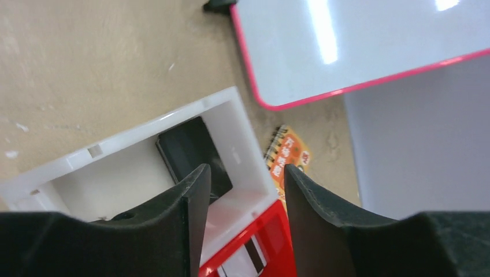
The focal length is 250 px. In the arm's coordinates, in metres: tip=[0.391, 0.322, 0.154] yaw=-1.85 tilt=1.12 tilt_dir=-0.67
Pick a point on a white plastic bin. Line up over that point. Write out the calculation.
White plastic bin: pixel (99, 181)
Where the gripper would land: (169, 166)
Offset right in the picture ~ -0.057 m
Offset up in the picture ~ -0.013 m
Picture right, in the arm's axes = (cos(yaw), sin(yaw)) = (cos(-1.85), sin(-1.85)) = (-0.276, -0.961)
Picture up, in the arm's axes = (-sin(yaw), cos(yaw)) = (0.961, -0.276)
Move = offset right * picture right + offset up * picture up = -0.057 * (-0.276, -0.961) + (-0.013) * (0.961, -0.276) = (0.003, 0.058) m
Target = tip + move = (0.391, 0.322) + (0.003, 0.058) = (0.394, 0.380) m
Distance to move = sqrt(0.003**2 + 0.058**2) = 0.058 m
Lined up before the move (within 0.02 m)? 0.058 >= 0.02, so no
